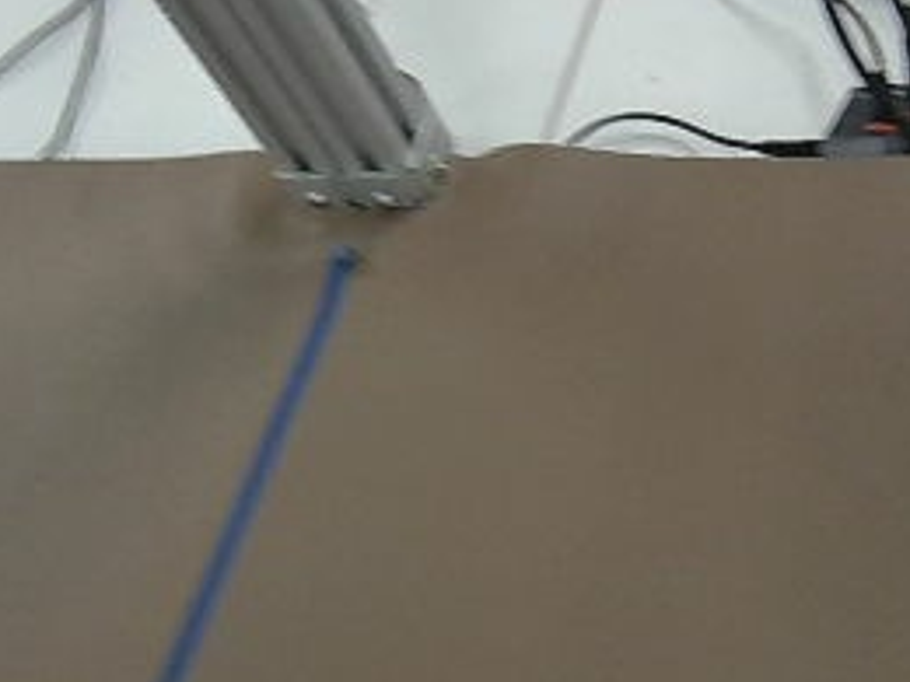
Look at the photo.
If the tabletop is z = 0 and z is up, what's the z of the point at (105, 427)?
0.0 cm
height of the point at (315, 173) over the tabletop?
2.5 cm
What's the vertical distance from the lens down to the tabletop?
47.5 cm
